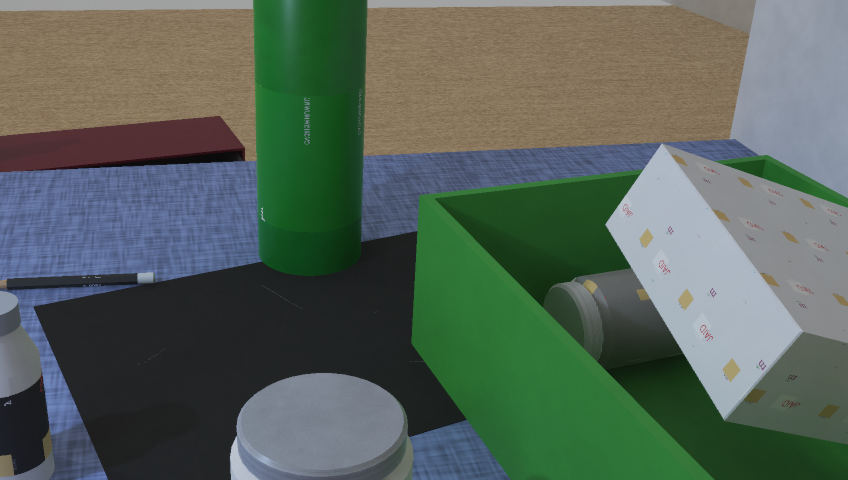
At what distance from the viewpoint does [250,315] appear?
782 mm

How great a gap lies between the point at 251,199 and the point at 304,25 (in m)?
0.267

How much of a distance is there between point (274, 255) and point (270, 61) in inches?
6.49

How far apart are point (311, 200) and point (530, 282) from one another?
18.8 centimetres

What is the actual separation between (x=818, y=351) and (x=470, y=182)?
578 millimetres

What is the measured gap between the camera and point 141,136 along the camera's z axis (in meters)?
2.281

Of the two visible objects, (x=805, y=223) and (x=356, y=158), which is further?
(x=356, y=158)

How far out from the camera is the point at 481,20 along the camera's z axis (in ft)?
17.061

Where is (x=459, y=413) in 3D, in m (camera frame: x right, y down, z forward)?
(0.024, 0.116, 0.681)

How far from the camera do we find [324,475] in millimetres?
456

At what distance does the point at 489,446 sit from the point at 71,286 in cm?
36.9

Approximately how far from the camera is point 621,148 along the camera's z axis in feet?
3.799

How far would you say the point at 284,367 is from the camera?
0.720 metres

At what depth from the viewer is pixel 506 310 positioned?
598 mm

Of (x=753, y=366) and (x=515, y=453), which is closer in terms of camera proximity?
(x=753, y=366)

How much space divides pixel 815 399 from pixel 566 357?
0.128 m

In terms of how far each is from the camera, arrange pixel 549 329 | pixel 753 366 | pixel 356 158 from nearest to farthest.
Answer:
pixel 753 366 < pixel 549 329 < pixel 356 158

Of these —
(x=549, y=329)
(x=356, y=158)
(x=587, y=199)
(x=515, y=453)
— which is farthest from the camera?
(x=356, y=158)

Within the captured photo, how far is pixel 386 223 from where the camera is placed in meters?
0.945

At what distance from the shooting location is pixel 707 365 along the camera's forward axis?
53.2 cm

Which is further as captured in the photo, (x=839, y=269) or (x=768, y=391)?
(x=839, y=269)

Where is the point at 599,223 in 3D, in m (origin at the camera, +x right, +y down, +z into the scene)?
(0.132, -0.012, 0.767)

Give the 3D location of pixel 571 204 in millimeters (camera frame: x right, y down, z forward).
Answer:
(108, -26, 749)
